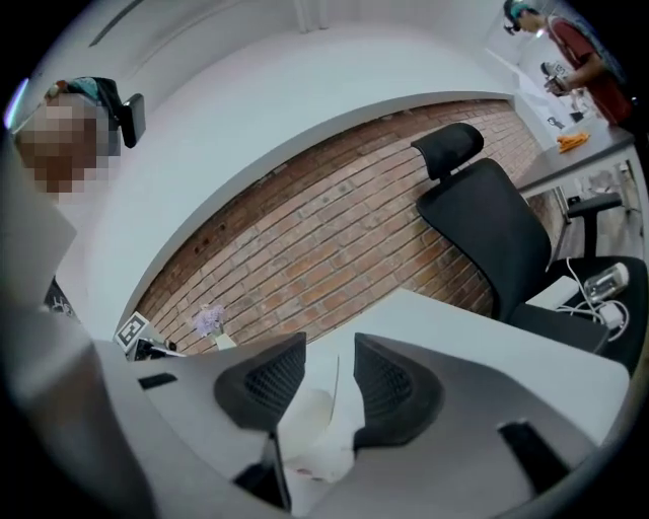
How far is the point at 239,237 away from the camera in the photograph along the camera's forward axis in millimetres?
629

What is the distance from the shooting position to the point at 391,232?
586mm

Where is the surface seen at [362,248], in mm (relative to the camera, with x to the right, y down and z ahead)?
(141, -39, 591)

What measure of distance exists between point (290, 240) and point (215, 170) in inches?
17.18

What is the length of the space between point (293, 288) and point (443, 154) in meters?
0.755

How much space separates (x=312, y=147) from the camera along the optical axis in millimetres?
623

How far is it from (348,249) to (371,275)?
135 millimetres

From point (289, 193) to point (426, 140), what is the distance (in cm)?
58.3

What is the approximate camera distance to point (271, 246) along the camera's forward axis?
617mm

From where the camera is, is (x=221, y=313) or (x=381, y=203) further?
(x=381, y=203)

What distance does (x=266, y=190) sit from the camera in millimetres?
629

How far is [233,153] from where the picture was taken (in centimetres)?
49.5

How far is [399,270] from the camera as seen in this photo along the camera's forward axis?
0.577 meters

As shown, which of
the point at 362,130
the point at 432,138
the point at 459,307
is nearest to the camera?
the point at 432,138

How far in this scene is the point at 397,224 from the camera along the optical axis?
58.7 centimetres

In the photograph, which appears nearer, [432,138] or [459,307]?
[432,138]

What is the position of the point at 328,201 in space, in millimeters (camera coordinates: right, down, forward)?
(7, -237, 610)

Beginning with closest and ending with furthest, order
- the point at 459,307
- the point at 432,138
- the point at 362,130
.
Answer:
the point at 432,138 < the point at 459,307 < the point at 362,130

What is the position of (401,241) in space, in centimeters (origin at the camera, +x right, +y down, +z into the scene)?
(30.1, -6.9, 58.2)

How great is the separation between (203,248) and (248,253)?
0.905 ft

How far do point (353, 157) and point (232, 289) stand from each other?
0.804 metres

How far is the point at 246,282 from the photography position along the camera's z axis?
0.618 meters
